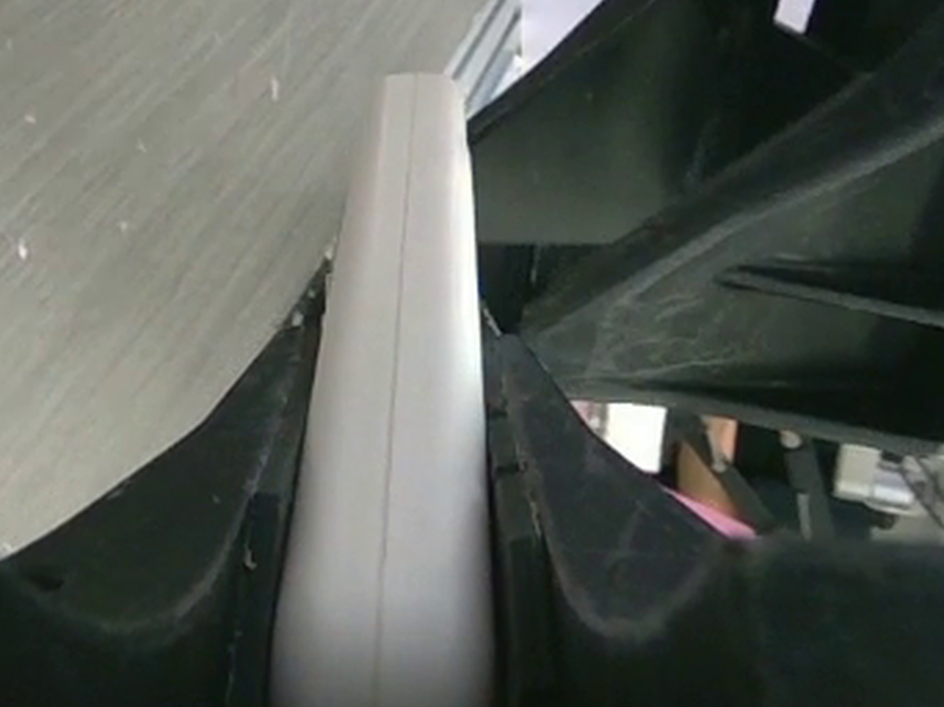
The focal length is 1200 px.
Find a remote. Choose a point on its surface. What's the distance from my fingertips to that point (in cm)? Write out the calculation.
Where the fingertips would meet: at (385, 343), depth ≈ 14.9 cm
Remote: at (401, 197), depth ≈ 14.5 cm
Ahead = object depth - fingertip depth = 14.5 - 14.9 = -0.4 cm
Right of the fingertips ≈ 0.2 cm
Down from the fingertips ≈ -1.8 cm
Straight-line distance = √(ahead² + right² + down²) = √((-0.4)² + 0.2² + (-1.8)²) = 1.9 cm
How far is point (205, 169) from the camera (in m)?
0.395
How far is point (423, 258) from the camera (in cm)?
13.1
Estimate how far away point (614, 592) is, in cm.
6.6
